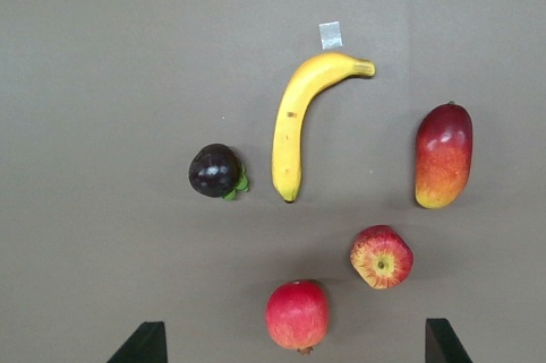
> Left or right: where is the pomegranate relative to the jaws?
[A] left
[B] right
A
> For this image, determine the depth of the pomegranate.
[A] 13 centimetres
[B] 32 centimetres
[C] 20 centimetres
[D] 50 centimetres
D
